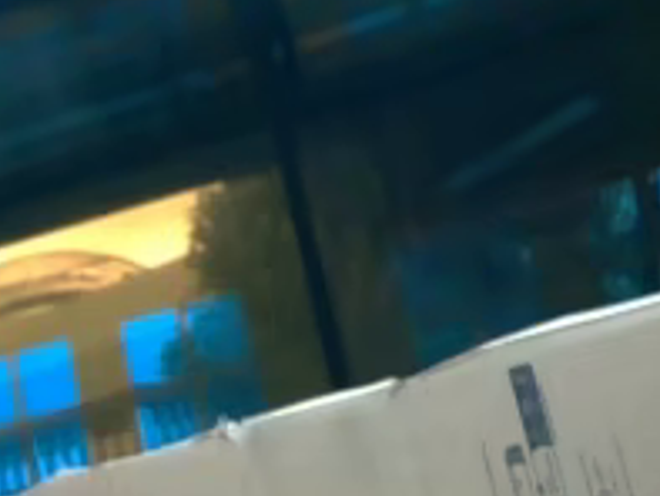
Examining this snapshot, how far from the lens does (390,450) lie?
877 mm

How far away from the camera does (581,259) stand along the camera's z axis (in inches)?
106.11

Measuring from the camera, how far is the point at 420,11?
2.924 m

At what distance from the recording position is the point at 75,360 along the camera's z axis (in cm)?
299.5

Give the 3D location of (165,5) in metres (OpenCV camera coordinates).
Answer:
(-0.456, -0.690, 3.117)

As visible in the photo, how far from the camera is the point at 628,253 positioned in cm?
266.5

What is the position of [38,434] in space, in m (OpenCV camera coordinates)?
(-0.765, 0.493, 2.974)

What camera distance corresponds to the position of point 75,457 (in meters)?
2.937

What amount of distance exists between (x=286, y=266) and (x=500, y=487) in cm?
207.3

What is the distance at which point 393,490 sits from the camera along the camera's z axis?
87.1 cm

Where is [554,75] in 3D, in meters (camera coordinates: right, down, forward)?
(0.591, -0.451, 2.797)

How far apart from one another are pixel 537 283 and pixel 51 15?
1599mm

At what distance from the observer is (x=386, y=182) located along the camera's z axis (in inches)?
112.97

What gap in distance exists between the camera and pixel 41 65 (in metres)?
3.183

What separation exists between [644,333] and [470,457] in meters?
0.168

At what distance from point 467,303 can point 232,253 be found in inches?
25.48

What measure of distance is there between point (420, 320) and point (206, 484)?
1889 mm
